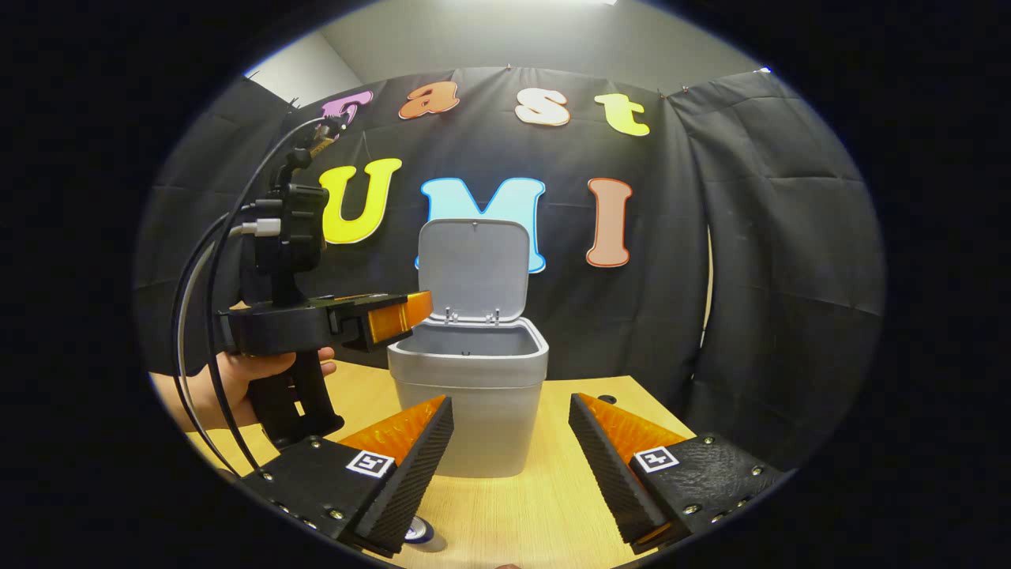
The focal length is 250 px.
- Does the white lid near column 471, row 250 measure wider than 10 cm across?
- yes
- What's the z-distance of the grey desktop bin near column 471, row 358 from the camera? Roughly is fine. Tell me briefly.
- The grey desktop bin near column 471, row 358 sits 27 cm from the camera.
